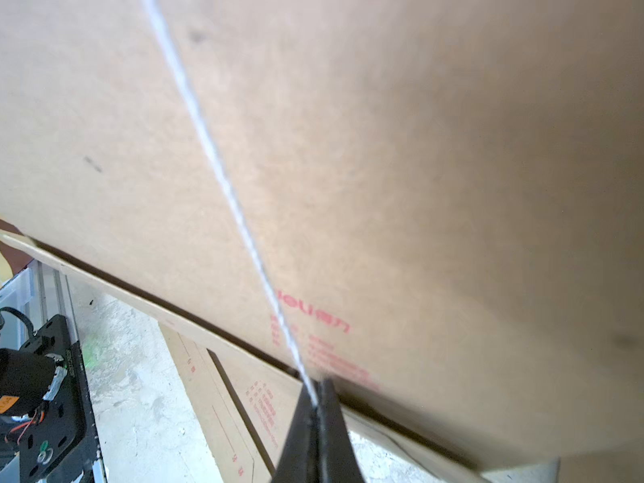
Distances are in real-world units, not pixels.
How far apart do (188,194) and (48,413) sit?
0.443 m

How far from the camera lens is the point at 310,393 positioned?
82mm

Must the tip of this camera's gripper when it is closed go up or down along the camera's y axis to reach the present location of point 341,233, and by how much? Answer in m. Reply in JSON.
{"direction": "up", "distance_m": 0.052}

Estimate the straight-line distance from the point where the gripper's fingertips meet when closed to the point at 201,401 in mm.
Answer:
238

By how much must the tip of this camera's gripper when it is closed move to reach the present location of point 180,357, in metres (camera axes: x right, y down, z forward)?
(-0.159, 0.073, 0.208)

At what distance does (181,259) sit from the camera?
7.7 cm

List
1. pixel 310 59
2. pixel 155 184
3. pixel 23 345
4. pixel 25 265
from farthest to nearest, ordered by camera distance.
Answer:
pixel 25 265 > pixel 23 345 > pixel 155 184 > pixel 310 59

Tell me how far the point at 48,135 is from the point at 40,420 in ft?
1.400

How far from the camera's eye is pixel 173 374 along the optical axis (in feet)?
0.980

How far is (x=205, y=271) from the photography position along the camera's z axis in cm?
7.7

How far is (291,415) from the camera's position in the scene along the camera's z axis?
9.45 inches

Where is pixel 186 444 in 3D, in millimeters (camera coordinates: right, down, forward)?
(-131, 183, 257)

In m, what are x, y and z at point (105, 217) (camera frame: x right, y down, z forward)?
(-0.063, -0.006, 0.077)

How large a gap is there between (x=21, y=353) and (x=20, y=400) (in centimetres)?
4.9

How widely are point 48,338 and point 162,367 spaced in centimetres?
21.5

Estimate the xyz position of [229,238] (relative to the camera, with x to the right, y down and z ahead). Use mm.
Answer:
(-21, -1, 61)

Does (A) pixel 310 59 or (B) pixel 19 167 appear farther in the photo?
(B) pixel 19 167

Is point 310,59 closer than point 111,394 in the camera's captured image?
Yes

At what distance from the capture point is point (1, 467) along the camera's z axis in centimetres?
28.8

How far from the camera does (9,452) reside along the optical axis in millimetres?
292

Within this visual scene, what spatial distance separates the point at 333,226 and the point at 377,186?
0.011 metres

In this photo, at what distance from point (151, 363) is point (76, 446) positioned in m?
0.105

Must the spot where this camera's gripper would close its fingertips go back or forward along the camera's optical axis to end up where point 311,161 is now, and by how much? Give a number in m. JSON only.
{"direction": "back", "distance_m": 0.054}

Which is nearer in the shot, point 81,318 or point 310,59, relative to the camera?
point 310,59

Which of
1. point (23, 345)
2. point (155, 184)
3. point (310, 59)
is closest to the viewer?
point (310, 59)

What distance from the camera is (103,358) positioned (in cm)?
34.2

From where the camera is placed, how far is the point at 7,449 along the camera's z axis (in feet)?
0.956
